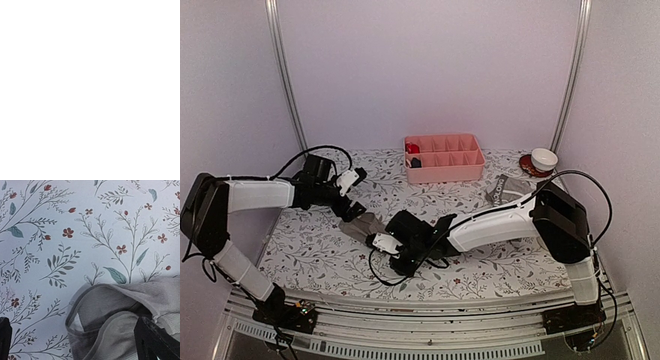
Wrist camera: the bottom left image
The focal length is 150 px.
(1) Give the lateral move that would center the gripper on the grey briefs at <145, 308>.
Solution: Roughly 8.2 cm right for the grey briefs at <145, 308>.
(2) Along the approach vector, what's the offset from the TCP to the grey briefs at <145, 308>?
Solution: Roughly 4.6 cm ahead of the tips.
